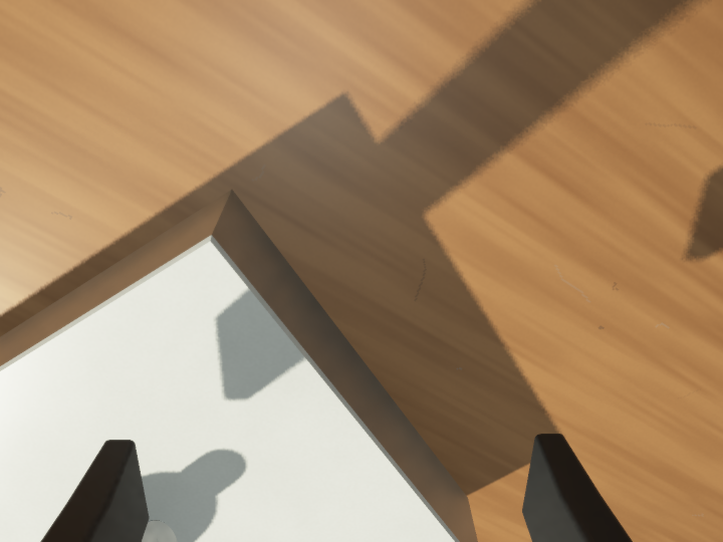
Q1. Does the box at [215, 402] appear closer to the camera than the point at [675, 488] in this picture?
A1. Yep

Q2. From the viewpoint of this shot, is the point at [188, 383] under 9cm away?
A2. Nope

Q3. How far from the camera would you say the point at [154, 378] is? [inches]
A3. Around 5.9in

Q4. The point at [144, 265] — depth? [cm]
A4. Around 14.7cm

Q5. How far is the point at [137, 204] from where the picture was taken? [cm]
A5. Around 16.1cm

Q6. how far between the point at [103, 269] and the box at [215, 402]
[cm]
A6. Around 4.9cm

